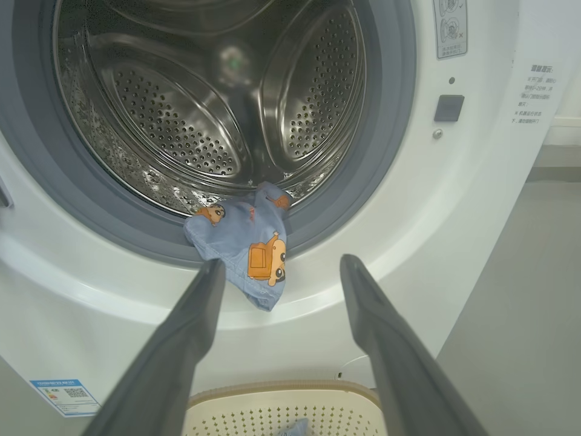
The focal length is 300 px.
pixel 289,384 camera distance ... 14.2 inches
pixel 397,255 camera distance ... 12.1 inches
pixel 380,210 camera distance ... 11.4 inches
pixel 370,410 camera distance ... 13.9 inches
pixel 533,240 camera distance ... 31.6 inches
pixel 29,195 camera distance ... 9.4 inches
